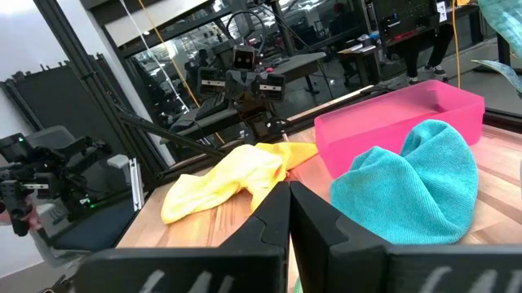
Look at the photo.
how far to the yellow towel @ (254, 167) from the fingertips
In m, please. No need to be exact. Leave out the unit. 0.44
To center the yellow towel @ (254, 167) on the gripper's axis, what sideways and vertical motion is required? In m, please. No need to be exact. 0.03 to the left; 0.17 down
